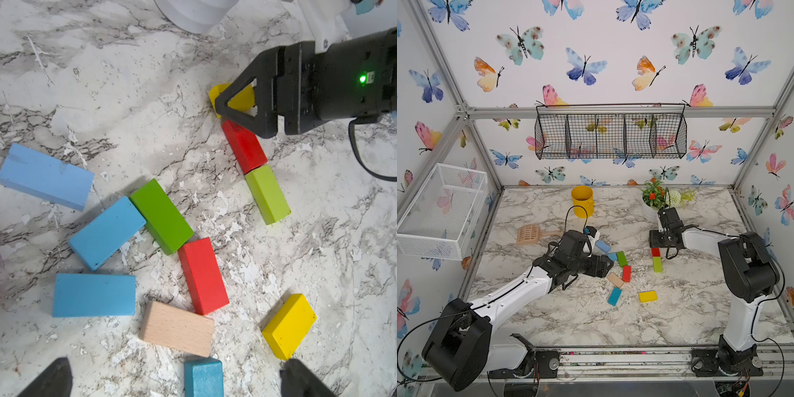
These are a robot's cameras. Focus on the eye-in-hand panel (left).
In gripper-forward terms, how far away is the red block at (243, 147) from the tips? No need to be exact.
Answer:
23 centimeters forward.
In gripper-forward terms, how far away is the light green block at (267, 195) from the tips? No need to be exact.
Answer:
20 centimeters forward.
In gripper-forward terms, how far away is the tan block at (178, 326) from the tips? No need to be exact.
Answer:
9 centimeters forward.
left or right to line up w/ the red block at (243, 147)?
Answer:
Looks like right.
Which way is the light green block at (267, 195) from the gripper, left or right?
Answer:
I'm going with right.
